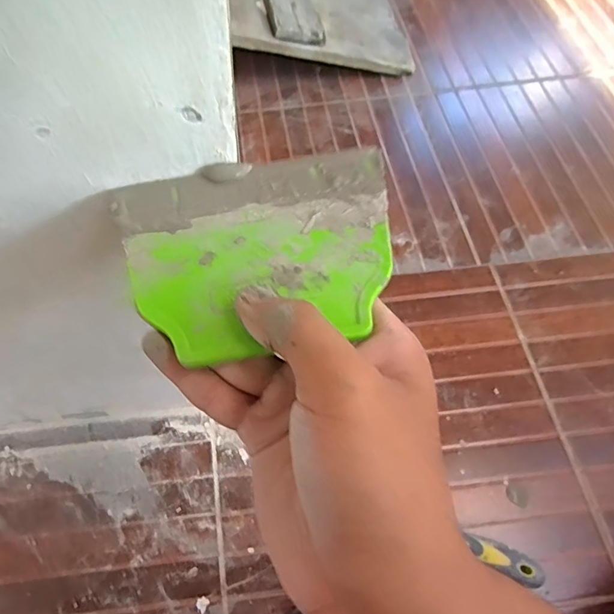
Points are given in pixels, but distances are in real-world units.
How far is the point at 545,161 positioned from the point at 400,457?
0.82 metres

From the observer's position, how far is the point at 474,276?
2.192 feet

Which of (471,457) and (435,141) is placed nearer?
(471,457)

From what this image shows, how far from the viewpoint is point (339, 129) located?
83.5 centimetres

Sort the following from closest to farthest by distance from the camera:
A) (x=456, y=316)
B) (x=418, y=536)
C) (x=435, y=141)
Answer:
(x=418, y=536) < (x=456, y=316) < (x=435, y=141)

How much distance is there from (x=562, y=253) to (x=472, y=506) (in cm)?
41.4

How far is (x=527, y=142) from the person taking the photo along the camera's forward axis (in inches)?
32.80

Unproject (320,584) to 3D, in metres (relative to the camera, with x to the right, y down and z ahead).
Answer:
(0.003, 0.085, 0.140)

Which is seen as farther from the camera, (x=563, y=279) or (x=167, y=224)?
(x=563, y=279)

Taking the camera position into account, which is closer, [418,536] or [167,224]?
[418,536]

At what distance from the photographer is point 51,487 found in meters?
0.49

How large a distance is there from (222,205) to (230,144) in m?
0.03

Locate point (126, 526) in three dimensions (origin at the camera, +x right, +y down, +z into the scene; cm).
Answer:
(-19.7, 23.8, 47.5)

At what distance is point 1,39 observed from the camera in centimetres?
15.1

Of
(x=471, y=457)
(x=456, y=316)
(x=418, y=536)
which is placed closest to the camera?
(x=418, y=536)

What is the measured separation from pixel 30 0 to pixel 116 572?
49.9cm

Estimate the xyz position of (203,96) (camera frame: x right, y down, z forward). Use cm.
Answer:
(-4.4, -8.7, 19.1)

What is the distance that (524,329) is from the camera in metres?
0.63

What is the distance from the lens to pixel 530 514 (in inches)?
20.67

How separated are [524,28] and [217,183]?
3.422 ft

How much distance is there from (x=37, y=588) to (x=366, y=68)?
0.91m

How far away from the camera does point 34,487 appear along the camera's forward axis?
484 mm

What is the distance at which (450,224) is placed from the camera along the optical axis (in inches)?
29.55
